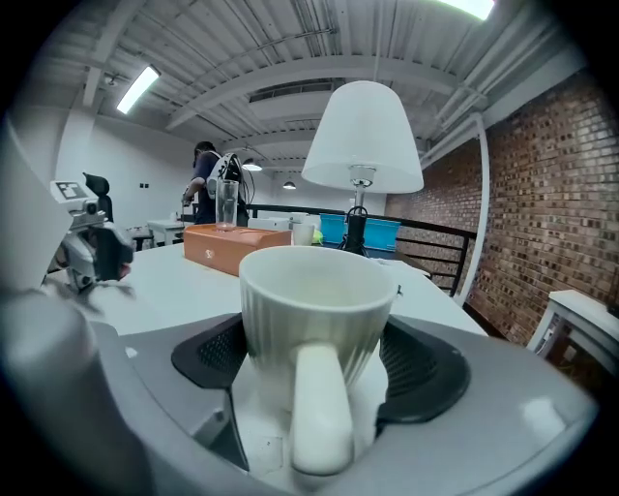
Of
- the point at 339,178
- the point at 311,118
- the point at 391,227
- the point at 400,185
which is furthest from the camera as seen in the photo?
the point at 311,118

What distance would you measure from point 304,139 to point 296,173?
1.426m

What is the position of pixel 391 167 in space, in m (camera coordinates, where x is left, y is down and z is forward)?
(-0.097, -0.094, 0.152)

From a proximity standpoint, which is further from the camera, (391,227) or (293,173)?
(293,173)

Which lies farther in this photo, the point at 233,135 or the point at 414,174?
the point at 233,135

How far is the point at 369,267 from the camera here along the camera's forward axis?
0.286 ft

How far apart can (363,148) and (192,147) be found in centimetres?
468.3

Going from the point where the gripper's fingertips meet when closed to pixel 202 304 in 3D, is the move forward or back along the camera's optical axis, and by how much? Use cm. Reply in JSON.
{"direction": "forward", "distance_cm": 5.9}

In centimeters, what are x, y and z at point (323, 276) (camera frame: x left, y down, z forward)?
(-0.8, 2.2, 9.9)

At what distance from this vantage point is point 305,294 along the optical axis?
9.8 cm

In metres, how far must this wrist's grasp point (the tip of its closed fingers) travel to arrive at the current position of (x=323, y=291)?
0.027

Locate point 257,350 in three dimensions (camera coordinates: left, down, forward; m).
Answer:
(0.028, 0.054, 0.063)

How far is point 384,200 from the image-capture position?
4.714 meters

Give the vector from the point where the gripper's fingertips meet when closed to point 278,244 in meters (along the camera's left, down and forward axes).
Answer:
(0.065, -0.054, 0.205)

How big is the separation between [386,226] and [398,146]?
571 mm

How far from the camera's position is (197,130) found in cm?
255.3

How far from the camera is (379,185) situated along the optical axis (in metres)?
0.252

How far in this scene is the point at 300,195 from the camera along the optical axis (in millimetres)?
4520

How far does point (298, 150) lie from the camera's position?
3.836 meters

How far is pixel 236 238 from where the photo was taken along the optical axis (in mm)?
260

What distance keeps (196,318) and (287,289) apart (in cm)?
14.4

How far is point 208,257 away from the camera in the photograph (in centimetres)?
26.4

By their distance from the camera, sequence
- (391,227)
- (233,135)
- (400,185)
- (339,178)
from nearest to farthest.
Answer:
(400,185), (339,178), (391,227), (233,135)

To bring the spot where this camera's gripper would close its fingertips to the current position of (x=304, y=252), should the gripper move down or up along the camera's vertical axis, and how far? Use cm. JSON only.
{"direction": "up", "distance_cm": 4.8}

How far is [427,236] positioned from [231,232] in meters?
3.333

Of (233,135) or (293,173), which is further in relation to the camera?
(293,173)

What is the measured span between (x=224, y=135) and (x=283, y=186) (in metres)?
2.288
